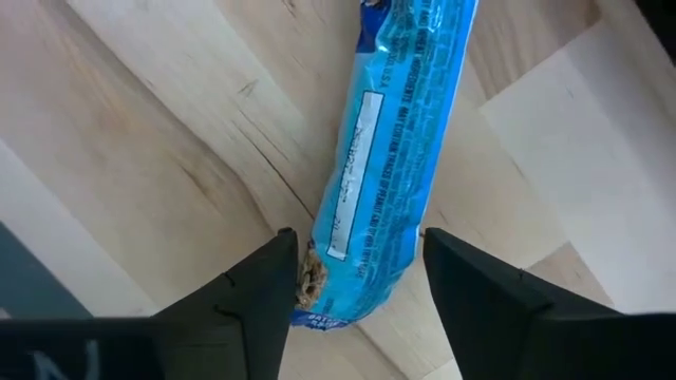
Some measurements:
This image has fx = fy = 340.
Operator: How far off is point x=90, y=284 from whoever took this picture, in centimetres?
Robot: About 12.7 centimetres.
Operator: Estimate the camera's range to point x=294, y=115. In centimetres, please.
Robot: About 11.1 centimetres.
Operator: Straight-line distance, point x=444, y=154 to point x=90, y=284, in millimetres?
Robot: About 136 millimetres.
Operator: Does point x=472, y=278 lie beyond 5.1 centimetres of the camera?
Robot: Yes.
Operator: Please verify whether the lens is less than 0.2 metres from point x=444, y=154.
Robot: Yes.
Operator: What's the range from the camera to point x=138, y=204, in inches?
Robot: About 4.7 inches.
